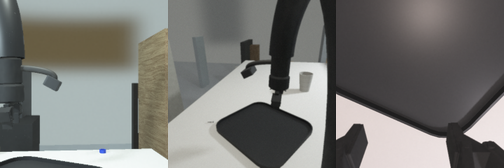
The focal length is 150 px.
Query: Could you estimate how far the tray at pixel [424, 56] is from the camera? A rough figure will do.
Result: 20 centimetres
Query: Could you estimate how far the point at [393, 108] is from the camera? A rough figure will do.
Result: 25 centimetres
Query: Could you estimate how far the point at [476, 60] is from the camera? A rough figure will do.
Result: 21 centimetres
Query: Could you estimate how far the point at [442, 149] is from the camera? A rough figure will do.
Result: 30 centimetres
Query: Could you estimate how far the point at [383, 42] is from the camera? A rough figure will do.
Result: 20 centimetres
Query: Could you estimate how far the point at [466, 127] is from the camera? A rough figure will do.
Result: 26 centimetres
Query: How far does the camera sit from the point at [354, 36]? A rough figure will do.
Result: 20 centimetres
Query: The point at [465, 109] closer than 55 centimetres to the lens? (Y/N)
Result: Y
